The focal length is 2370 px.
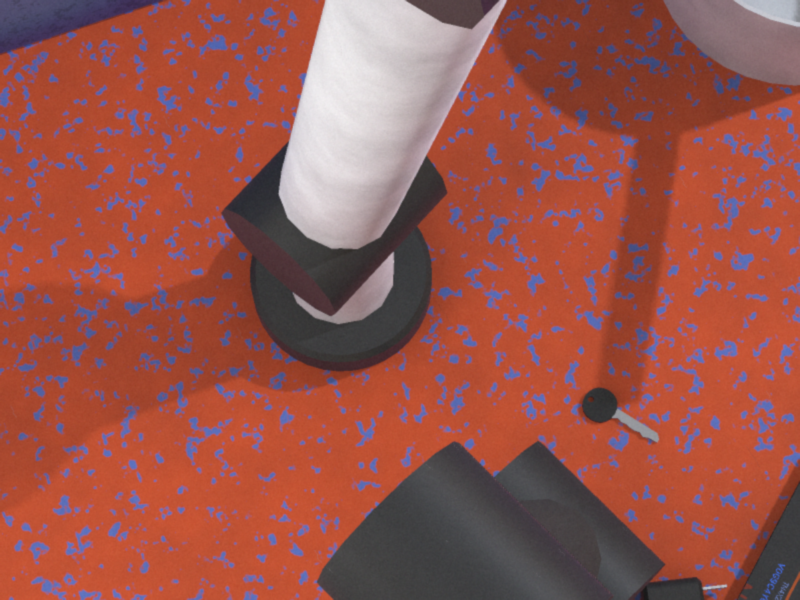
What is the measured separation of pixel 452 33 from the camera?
926mm

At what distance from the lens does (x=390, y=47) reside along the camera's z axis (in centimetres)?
95.4

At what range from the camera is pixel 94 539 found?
1.56 meters

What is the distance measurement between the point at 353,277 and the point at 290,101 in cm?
28.0

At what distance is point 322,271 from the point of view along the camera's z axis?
137.2cm

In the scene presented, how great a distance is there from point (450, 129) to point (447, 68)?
647 millimetres

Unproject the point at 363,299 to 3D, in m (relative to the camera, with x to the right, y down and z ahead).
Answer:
(-0.023, 0.000, 1.515)

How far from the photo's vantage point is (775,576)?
5.048 ft

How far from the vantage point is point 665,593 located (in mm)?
1528

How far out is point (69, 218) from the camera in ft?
5.30

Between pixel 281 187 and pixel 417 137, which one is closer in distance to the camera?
pixel 417 137

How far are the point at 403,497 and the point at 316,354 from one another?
50.9 centimetres

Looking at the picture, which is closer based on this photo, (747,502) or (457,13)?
(457,13)

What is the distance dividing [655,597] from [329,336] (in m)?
0.27

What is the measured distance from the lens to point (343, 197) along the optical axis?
4.059 feet

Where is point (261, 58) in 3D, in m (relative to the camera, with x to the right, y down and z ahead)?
(-0.096, -0.168, 1.644)
